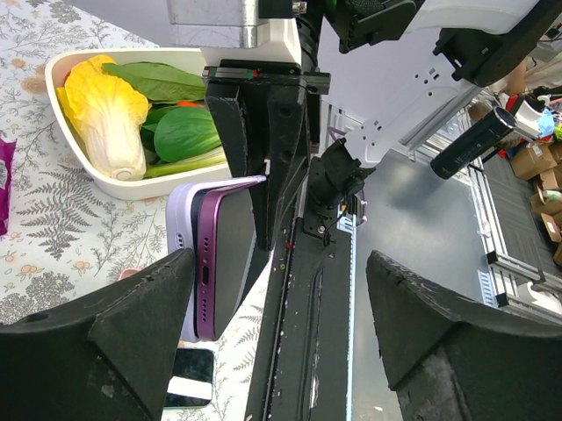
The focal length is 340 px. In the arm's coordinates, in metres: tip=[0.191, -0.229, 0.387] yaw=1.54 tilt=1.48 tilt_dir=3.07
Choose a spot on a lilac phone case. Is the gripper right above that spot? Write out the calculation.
Lilac phone case: pixel (180, 201)
Going straight down, the gripper lands at: (240, 300)
Gap right in the picture ≈ -0.046 m
Gap up in the picture ≈ 0.020 m
Picture right, in the arm's axes = (cos(yaw), sin(yaw)) = (cos(1.54), sin(1.54)) = (0.031, 1.000)
Picture up, in the arm's axes = (-sin(yaw), cos(yaw)) = (-1.000, 0.031)
Move = gap right × picture right + gap up × picture up = -0.046 × (0.031, 1.000) + 0.020 × (-1.000, 0.031) = (-0.021, -0.045) m
Target = tip + move = (0.191, -0.229) + (-0.021, -0.045) = (0.170, -0.274) m
Length of the move = √((-0.021)² + (-0.045)²) = 0.050 m
Lined up (within 0.02 m)? 0.050 ≥ 0.02, so no
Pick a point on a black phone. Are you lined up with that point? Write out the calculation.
Black phone: pixel (190, 386)
Going straight down, the gripper lands at: (240, 300)
Gap right in the picture ≈ 0.026 m (measured parallel to the ground, though from here the point appears left of the landing spot)
Gap up in the picture ≈ -0.003 m
Picture right, in the arm's axes = (cos(yaw), sin(yaw)) = (cos(1.54), sin(1.54)) = (0.031, 1.000)
Picture up, in the arm's axes = (-sin(yaw), cos(yaw)) = (-1.000, 0.031)
Move = gap right × picture right + gap up × picture up = 0.026 × (0.031, 1.000) + (-0.003) × (-1.000, 0.031) = (0.004, 0.026) m
Target = tip + move = (0.191, -0.229) + (0.004, 0.026) = (0.195, -0.203) m
Length of the move = √(0.004² + 0.026²) = 0.026 m
Lined up (within 0.02 m)? 0.026 ≥ 0.02, so no
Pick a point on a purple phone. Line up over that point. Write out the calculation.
Purple phone: pixel (226, 230)
Going straight down, the gripper lands at: (240, 300)
Gap right in the picture ≈ -0.021 m
Gap up in the picture ≈ 0.017 m
Picture right, in the arm's axes = (cos(yaw), sin(yaw)) = (cos(1.54), sin(1.54)) = (0.031, 1.000)
Picture up, in the arm's axes = (-sin(yaw), cos(yaw)) = (-1.000, 0.031)
Move = gap right × picture right + gap up × picture up = -0.021 × (0.031, 1.000) + 0.017 × (-1.000, 0.031) = (-0.018, -0.020) m
Target = tip + move = (0.191, -0.229) + (-0.018, -0.020) = (0.173, -0.249) m
Length of the move = √((-0.018)² + (-0.020)²) = 0.027 m
Lined up already (within 0.02 m)? 0.027 ≥ 0.02, so no
